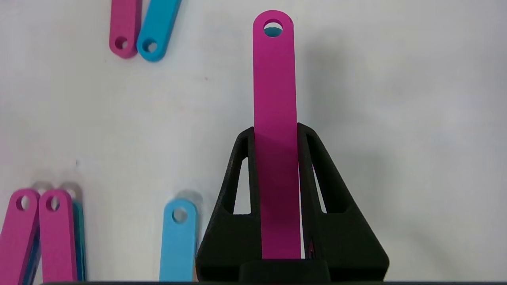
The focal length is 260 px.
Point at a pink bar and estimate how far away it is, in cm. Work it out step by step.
Location: (274, 98)
Edge pixels: (254, 135), (297, 133)
Apparent size = √((297 − 254)² + (135 − 133)²) = 43 px
Actual size ≈ 2.1 cm
Distance from the camera = focal length × actual size / apparent size = 260 × 2.1 / 43 = 12.7 cm
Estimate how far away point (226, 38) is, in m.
0.173
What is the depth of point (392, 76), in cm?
16.2
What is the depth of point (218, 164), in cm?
16.6
